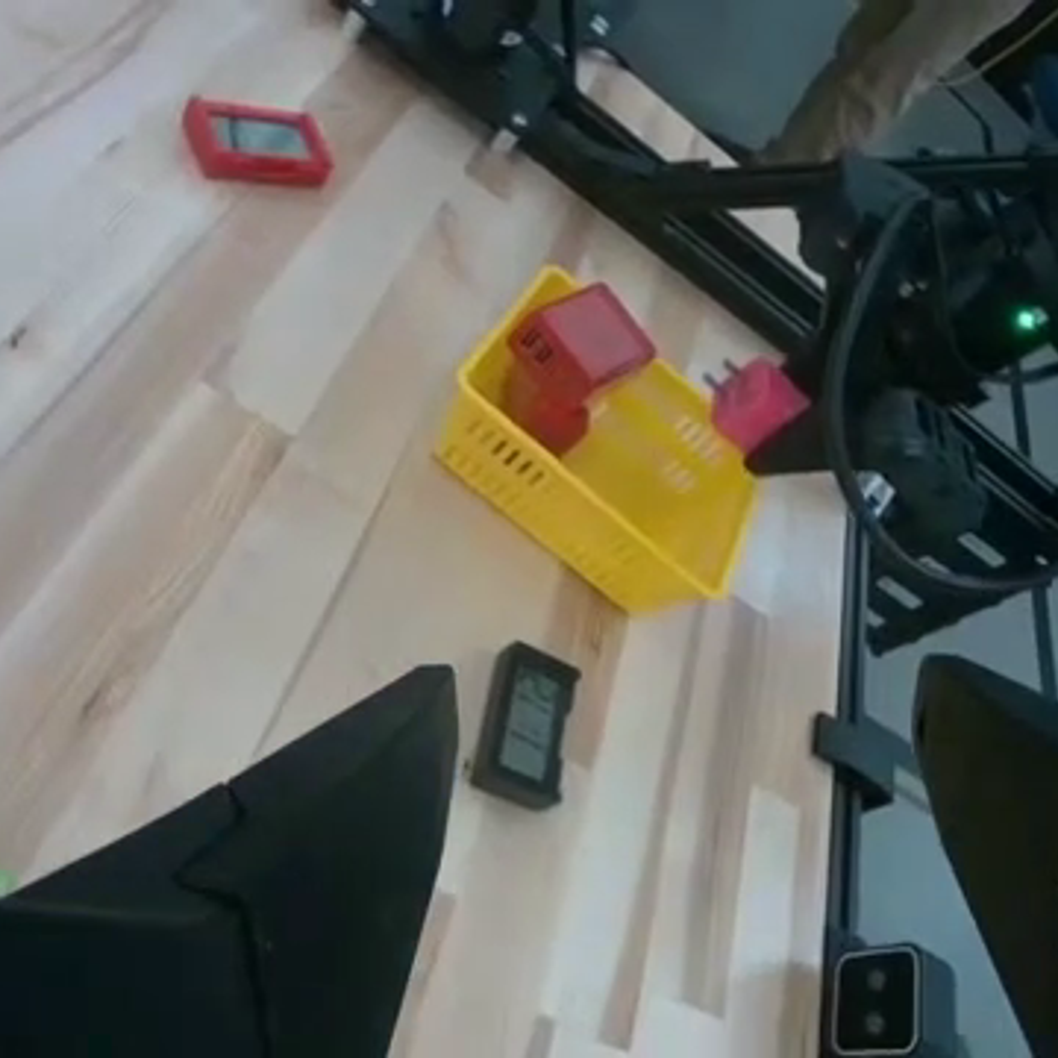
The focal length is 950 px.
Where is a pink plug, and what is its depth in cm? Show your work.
Position in the image: (756, 409)
Edges: (718, 431), (789, 374)
Size in pixels = √((789 − 718)² + (431 − 374)²) = 91 px
Real size ≈ 4.2 cm
Depth = focal length × real size ÷ size in pixels = 950 × 4.2 ÷ 91 = 43.8 cm
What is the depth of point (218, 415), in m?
0.390
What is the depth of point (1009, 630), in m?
2.371
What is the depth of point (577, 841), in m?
0.396
